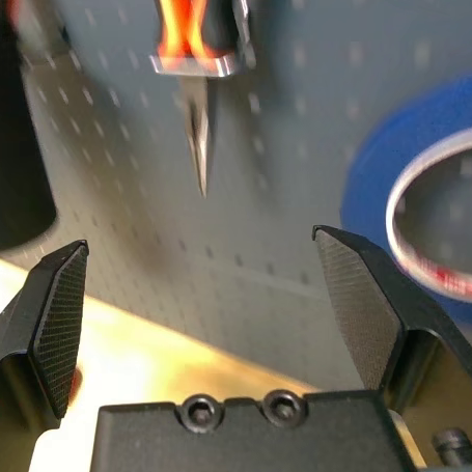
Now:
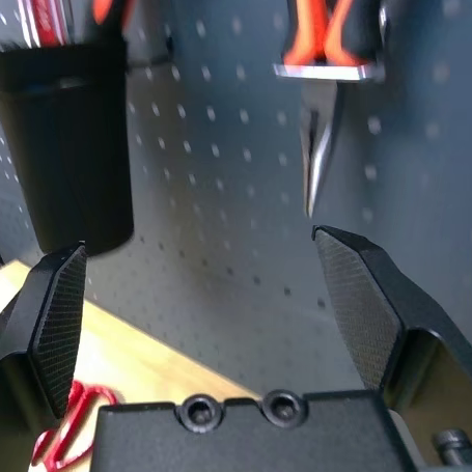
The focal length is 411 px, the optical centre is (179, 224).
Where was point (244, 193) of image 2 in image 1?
[157, 170]
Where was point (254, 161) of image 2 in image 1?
[161, 140]
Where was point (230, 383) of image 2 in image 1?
[177, 336]
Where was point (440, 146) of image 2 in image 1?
[311, 121]
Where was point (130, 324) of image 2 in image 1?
hidden
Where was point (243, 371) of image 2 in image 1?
[186, 325]
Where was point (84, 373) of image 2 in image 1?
hidden
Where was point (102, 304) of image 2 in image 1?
hidden
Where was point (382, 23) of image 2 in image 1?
[244, 15]
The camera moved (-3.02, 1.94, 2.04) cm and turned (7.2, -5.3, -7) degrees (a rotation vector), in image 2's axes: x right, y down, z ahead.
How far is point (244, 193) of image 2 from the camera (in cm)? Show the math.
In image 1: (157, 170)
Lens distortion: small
Without the rotation = (157, 170) rotated by (-7.2, 5.3, 7) degrees = (199, 222)
Shift in x = 199 - 244 = -45 px
Pixels from centre = 199 - 179 = 20 px
Depth = (focal length * move right - pixels from centre * move ahead) / shift = (411 * (-3.02) - 20 * 2.04) / (-45) = (-1241.22 - 40.8) / (-45) = -1282.02 / (-45) = 28.5 cm
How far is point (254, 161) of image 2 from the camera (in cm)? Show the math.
In image 1: (161, 140)
Lens distortion: small
Without the rotation = (161, 140) rotated by (-7.2, 5.3, 7) degrees = (206, 193)
Shift in x = 206 - 254 = -48 px
Pixels from centre = 206 - 179 = 27 px
Depth = (focal length * move right - pixels from centre * move ahead) / shift = (411 * (-3.02) - 27 * 2.04) / (-48) = (-1241.22 - 55.08) / (-48) = -1296.3 / (-48) = 27.0 cm
